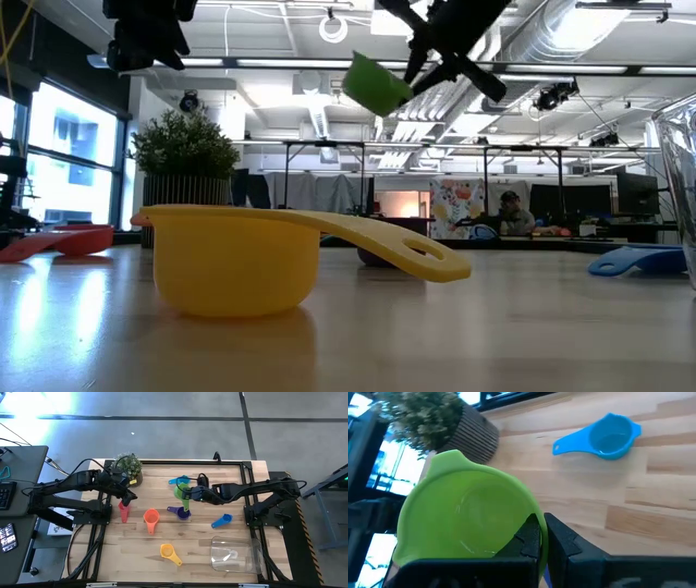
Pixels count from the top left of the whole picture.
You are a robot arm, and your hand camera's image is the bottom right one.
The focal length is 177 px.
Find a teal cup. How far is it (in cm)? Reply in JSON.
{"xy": [603, 436], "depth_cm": 28.3}
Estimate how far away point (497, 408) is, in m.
0.50
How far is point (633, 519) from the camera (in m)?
0.25
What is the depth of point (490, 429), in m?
0.43
